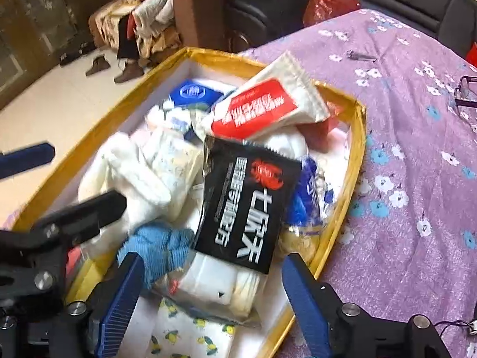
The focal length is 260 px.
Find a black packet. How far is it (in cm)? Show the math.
Location: (249, 183)
Edges: (204, 191), (283, 217)
Apparent span = √((283 − 204)² + (217 − 191)²) = 83 px
Real span ≈ 5.2 cm
Depth = focal length × real span ÷ apparent span = 260 × 5.2 ÷ 83 = 16.3 cm
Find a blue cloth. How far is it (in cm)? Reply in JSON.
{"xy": [163, 246], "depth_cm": 17.2}
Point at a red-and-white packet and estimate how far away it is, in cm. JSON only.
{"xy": [280, 97], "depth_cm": 21.9}
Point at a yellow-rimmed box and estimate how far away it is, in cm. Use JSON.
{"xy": [254, 345], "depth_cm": 16.2}
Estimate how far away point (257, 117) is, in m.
0.215
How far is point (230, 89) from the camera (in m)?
0.297
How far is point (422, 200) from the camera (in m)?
0.195
